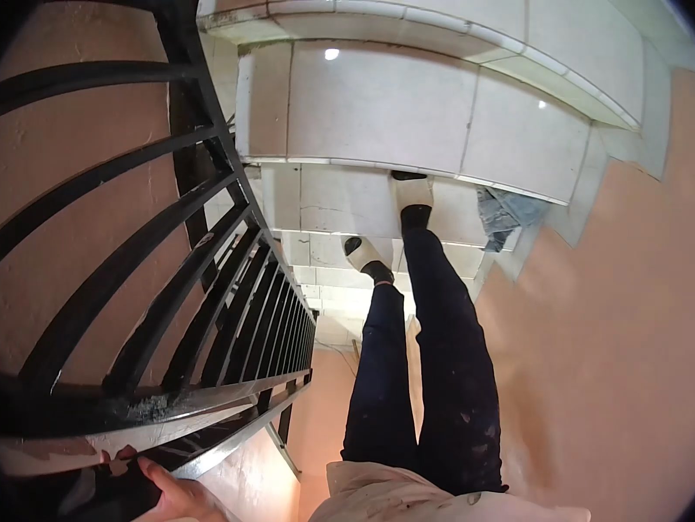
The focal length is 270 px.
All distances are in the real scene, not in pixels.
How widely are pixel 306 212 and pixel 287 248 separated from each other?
0.328m

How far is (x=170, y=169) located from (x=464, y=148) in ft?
1.915

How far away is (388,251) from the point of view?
1.132 m

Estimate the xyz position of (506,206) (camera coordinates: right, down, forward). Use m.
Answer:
(0.502, -0.176, 0.728)

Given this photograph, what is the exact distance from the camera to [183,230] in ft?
1.270

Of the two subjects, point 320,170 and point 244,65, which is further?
point 320,170

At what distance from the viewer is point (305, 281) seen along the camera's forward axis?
4.892 ft

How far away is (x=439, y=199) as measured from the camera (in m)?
0.779

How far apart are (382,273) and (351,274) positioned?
31.0cm

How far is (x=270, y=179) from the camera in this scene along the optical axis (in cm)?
77.5

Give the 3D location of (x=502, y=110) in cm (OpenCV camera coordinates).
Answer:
(35.0, -34.5, 46.2)

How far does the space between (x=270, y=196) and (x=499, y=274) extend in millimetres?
920

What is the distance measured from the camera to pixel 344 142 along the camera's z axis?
1.779 ft

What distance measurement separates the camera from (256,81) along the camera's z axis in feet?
1.499

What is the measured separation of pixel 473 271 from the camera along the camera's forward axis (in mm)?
1173

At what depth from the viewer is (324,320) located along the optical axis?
2719mm

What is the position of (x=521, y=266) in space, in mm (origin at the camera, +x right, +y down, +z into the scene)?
(626, 17, 815)

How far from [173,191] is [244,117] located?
0.271 metres

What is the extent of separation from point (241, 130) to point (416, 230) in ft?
1.629
